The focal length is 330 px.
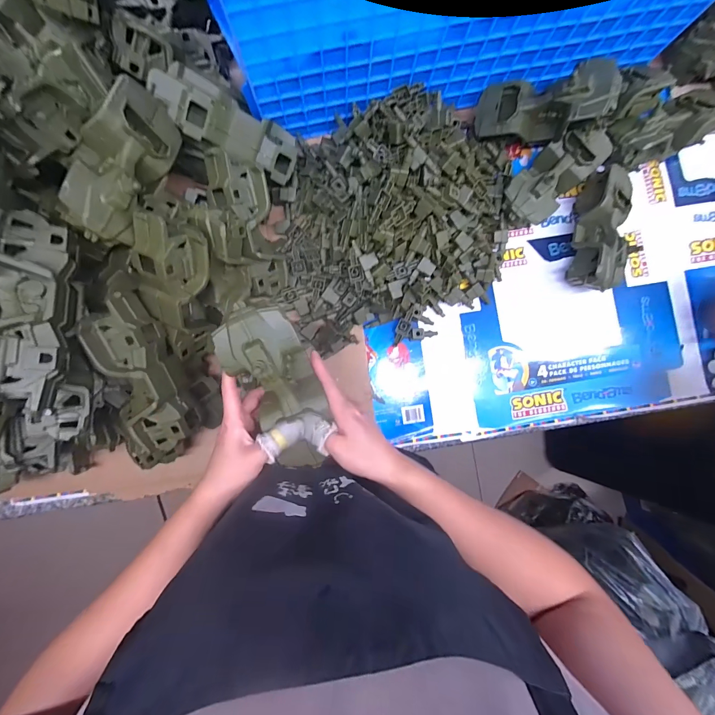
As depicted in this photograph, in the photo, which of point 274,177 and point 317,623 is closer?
point 317,623

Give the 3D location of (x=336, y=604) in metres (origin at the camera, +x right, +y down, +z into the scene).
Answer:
(-0.011, 0.131, 0.177)

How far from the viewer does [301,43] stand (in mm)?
373

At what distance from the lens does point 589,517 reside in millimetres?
1044

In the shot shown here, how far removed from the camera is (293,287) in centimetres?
51.4

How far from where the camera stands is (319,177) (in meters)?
0.49

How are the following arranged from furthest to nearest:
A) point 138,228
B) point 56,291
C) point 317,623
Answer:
point 138,228 → point 56,291 → point 317,623

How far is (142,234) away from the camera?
35.5cm

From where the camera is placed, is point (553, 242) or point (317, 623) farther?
point (553, 242)

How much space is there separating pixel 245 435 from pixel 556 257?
1.783 ft

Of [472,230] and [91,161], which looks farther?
[472,230]

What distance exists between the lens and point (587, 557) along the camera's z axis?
2.686 feet

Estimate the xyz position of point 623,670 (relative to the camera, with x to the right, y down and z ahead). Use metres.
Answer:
(0.174, 0.205, 0.217)

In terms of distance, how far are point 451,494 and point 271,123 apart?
530mm

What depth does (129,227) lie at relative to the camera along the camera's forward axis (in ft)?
1.16

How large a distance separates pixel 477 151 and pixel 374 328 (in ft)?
1.03

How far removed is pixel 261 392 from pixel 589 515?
1.17 metres

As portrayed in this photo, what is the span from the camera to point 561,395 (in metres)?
0.54

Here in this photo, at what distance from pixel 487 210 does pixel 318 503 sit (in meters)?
0.47

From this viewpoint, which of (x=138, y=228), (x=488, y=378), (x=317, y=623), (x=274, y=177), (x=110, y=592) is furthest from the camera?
(x=488, y=378)

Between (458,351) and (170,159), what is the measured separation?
47.1cm

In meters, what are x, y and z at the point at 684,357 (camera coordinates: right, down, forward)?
(0.538, 0.000, 0.546)

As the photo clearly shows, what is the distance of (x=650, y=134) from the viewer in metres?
0.49
